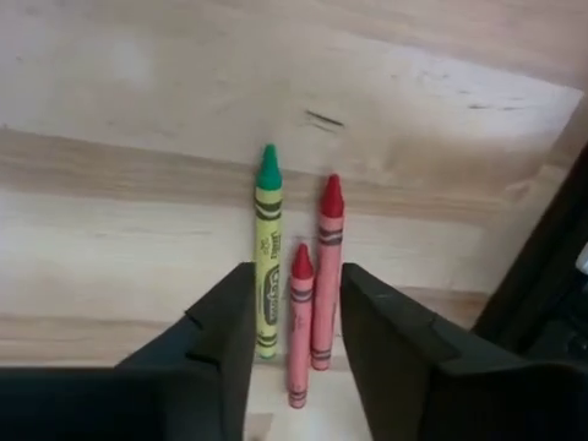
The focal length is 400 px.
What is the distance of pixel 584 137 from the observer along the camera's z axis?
5.72 inches

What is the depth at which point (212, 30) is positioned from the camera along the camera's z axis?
0.354ft

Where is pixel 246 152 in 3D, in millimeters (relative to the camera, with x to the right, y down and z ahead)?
(-15, -22, 128)

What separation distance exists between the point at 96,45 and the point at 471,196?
0.133 metres

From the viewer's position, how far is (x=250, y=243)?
145 millimetres

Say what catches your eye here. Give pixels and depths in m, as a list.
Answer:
- green crayon (267, 245): 0.139 m

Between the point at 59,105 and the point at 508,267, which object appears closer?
the point at 59,105

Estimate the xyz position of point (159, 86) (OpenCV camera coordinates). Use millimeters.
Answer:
(-39, -39, 113)

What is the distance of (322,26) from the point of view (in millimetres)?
112

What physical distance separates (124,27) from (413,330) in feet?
0.337

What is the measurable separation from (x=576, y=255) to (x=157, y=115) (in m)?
0.157

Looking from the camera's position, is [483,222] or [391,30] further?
[483,222]

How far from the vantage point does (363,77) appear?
0.399 ft

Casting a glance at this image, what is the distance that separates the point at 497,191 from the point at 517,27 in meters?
0.056

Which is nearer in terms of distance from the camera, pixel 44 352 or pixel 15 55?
pixel 15 55

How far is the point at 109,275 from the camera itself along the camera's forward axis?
0.142 metres

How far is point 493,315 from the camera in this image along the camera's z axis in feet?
0.606

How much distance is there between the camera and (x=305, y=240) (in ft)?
0.487
